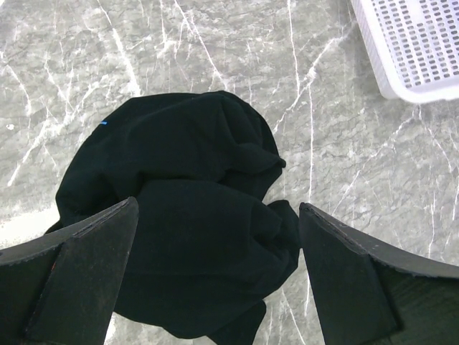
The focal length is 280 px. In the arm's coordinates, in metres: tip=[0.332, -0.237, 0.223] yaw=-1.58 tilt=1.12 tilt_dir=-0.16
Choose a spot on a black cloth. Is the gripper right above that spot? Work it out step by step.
Black cloth: pixel (196, 158)
Going straight down, the gripper lands at: (189, 217)
Error right in the picture ≈ 0.009 m
Error up in the picture ≈ 0.061 m
Picture right, in the arm's axes = (cos(yaw), sin(yaw)) = (cos(-1.58), sin(-1.58)) = (-0.009, -1.000)
Picture up, in the arm's axes = (-sin(yaw), cos(yaw)) = (1.000, -0.009)
Move = error right * picture right + error up * picture up = 0.009 * (-0.009, -1.000) + 0.061 * (1.000, -0.009) = (0.061, -0.010) m
Target = tip + move = (0.332, -0.237) + (0.061, -0.010) = (0.393, -0.247) m
Length of the move = sqrt(0.061^2 + (-0.010)^2) = 0.062 m
Lined up (within 0.02 m)? 0.062 >= 0.02, so no
